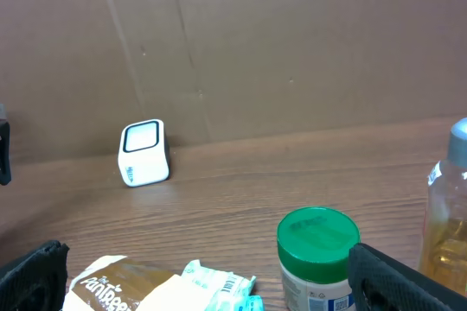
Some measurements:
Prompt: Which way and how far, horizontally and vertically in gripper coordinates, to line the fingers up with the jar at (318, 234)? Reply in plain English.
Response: The sideways and vertical offset from the gripper's axis to the jar at (318, 234) is 84 millimeters right and 82 millimeters down.

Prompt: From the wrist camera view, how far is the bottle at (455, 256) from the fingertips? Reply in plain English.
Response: The distance separating the bottle at (455, 256) from the fingertips is 206 millimeters.

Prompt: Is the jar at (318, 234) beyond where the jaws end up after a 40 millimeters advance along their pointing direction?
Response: yes

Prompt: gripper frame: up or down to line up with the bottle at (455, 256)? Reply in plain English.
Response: For pointing at the bottle at (455, 256), the required vertical shift in gripper coordinates is down.

